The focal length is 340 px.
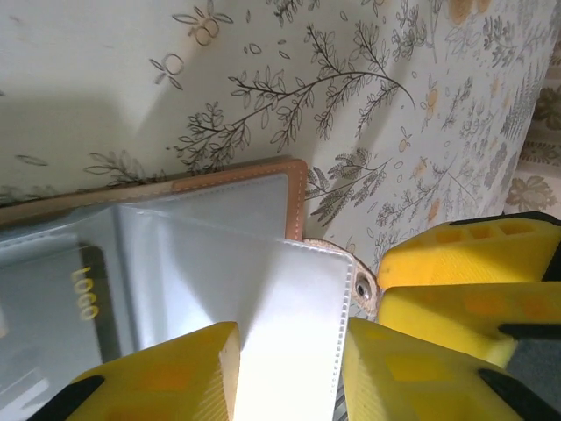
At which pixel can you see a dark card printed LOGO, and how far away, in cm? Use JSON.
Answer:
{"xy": [88, 294], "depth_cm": 8.7}

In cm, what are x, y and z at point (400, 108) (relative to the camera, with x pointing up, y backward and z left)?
(6.0, -19.8, -6.8)

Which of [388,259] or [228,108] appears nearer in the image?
[228,108]

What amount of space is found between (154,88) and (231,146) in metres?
0.033

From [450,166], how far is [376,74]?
16.0 cm

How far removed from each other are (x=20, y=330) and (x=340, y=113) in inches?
5.47

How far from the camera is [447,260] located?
0.128 meters

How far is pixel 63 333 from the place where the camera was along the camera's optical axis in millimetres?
85

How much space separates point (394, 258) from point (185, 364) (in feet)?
0.299

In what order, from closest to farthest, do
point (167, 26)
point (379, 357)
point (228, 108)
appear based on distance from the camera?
point (379, 357) < point (167, 26) < point (228, 108)

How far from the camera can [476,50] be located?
10.04 inches

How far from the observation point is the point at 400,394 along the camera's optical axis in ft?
0.185

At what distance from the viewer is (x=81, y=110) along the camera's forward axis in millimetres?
83

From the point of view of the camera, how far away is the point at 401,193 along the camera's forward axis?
236mm

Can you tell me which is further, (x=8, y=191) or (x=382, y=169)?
(x=382, y=169)

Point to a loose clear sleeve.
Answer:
[289, 299]

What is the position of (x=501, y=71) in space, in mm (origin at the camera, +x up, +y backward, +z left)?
(130, -316, -204)

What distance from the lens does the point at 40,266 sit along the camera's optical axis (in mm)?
77

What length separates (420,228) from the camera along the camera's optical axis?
0.287m
